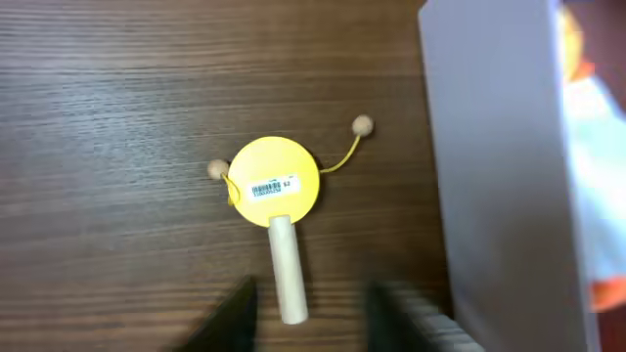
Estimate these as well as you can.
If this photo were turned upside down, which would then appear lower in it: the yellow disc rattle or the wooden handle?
the yellow disc rattle

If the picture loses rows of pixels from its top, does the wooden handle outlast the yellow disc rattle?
yes

